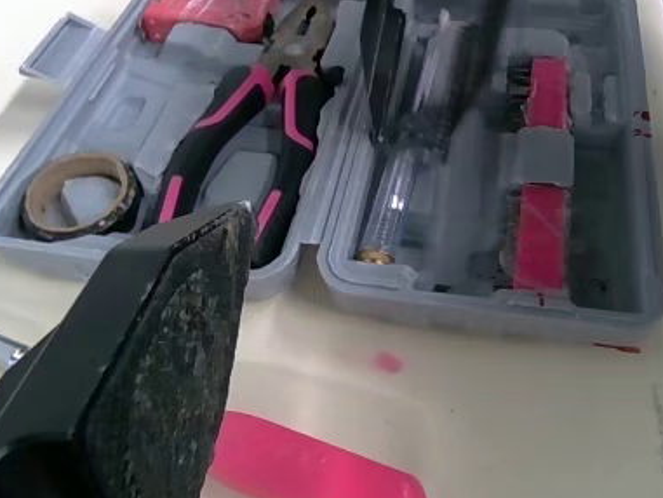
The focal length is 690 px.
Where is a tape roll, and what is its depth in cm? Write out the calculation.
Pixel: (46, 188)
Endpoints: (22, 204), (140, 187)
Span in pixels = sqrt((140 - 22)^2 + (204 - 187)^2) = 119 px
True span: about 4.0 cm
Distance = focal length * true span / span in pixels = 690 * 4.0 / 119 = 23.2 cm
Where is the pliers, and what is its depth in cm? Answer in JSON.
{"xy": [289, 74], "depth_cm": 28.5}
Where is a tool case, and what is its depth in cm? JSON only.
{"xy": [134, 93], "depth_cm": 29.2}
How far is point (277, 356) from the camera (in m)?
0.217
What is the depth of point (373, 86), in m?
0.257
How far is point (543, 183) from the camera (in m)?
0.249
